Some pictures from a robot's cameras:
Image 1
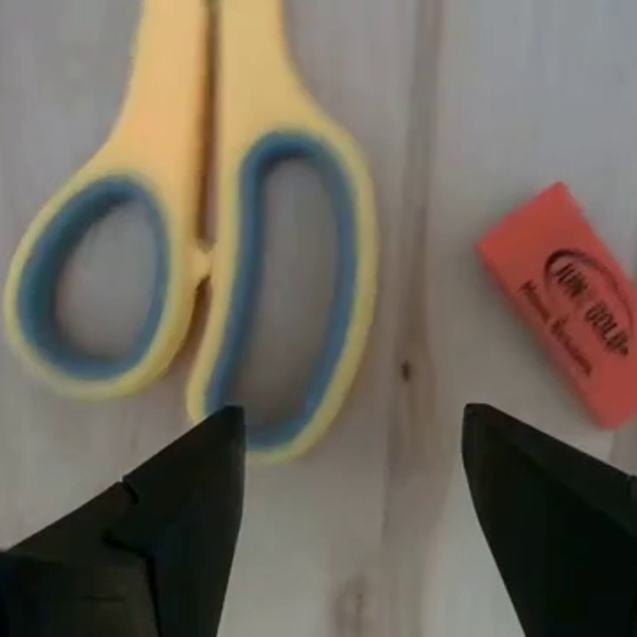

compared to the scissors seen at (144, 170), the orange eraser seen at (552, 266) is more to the right in this shot.
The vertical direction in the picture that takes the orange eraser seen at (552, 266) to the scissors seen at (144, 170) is up.
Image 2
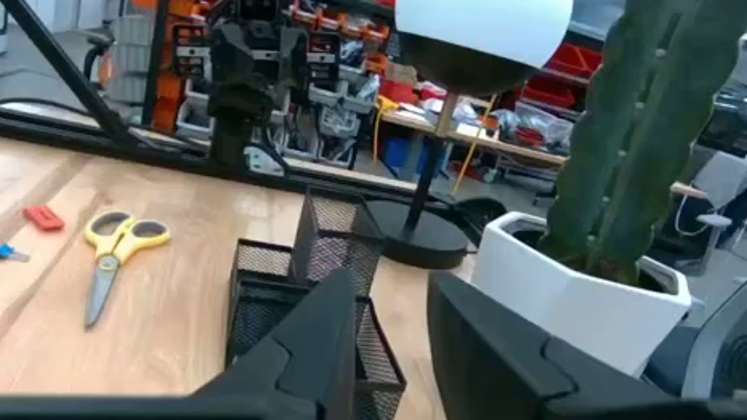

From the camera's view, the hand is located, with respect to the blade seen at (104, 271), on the right.
